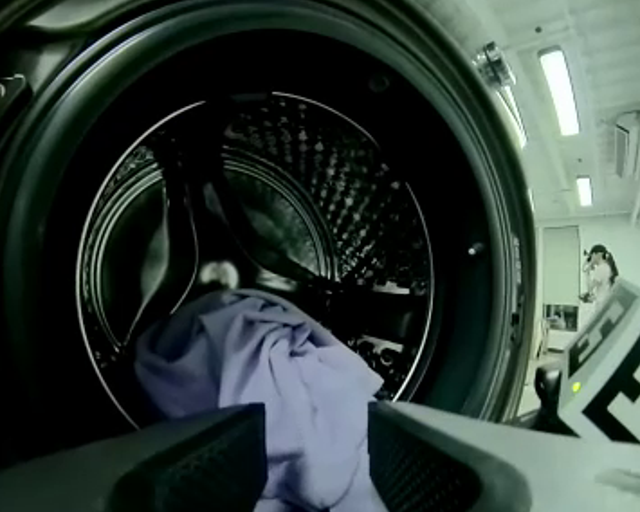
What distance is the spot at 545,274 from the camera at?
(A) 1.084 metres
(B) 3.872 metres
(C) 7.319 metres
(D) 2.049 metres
B

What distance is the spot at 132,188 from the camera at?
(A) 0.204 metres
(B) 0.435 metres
B

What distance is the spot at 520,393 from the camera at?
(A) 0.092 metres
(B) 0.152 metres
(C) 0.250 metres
C

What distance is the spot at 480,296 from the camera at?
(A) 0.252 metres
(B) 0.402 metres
A

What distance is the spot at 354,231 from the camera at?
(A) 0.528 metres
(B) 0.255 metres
A

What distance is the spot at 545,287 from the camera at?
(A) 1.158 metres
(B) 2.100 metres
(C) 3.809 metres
C

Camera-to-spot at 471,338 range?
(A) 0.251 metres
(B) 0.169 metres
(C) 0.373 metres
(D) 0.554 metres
A

